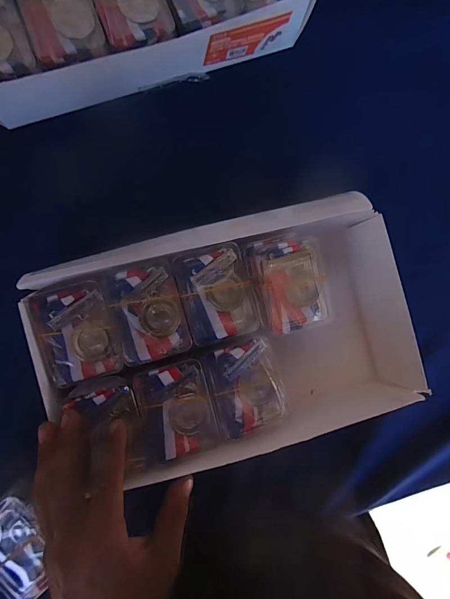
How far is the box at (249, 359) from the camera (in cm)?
30.9
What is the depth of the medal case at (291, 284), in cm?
29.5
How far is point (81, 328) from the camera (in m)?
0.268
